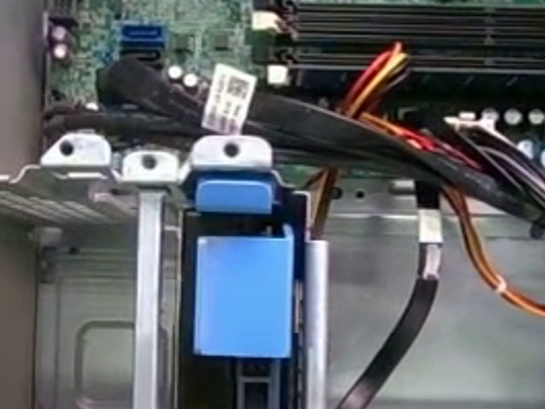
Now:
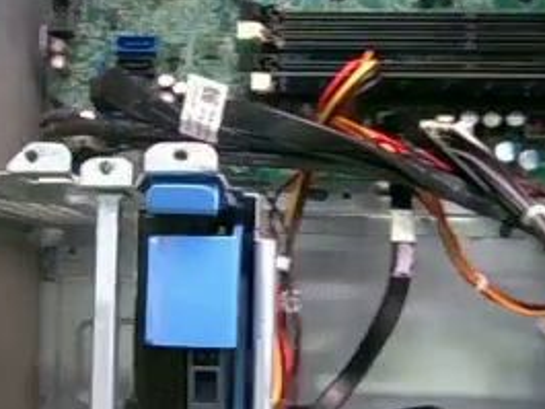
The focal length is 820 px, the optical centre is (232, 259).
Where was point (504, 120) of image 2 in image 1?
[526, 117]
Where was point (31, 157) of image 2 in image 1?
[66, 149]
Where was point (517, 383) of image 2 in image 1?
[531, 386]
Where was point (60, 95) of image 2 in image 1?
[61, 86]
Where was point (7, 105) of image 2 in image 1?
[11, 96]
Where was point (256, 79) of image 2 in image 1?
[272, 72]
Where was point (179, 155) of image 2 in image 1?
[230, 149]
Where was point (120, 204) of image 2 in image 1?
[162, 201]
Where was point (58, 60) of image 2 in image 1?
[60, 49]
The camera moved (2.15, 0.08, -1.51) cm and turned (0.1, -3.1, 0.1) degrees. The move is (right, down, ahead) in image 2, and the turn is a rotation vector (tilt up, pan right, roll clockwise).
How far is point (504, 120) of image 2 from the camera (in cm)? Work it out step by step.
Same point in image 1: (526, 117)
Lens distortion: small
Corrected for the turn = (526, 117) rotated by (-0.1, 3.1, -0.1) degrees = (577, 115)
Parallax in x = 577 - 504 = 73 px
Pixels from centre = 577 - 232 = 345 px
Depth = (focal length × move right - pixels from centre × move ahead) / parallax = (820 × 2.15 - 345 × (-1.51)) / 73 = (1763 - (-520.95)) / 73 = 2283.95 / 73 = 31.3 cm
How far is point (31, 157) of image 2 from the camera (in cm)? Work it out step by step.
Same point in image 1: (66, 149)
Lens distortion: small
Corrected for the turn = (66, 149) rotated by (-0.1, 3.1, -0.1) degrees = (112, 152)
Parallax in x = 112 - 31 = 81 px
Pixels from centre = 112 - 232 = -120 px
Depth = (focal length × move right - pixels from centre × move ahead) / parallax = (820 × 2.15 - (-120) × (-1.51)) / 81 = (1763 - 181.2) / 81 = 1581.8 / 81 = 19.5 cm
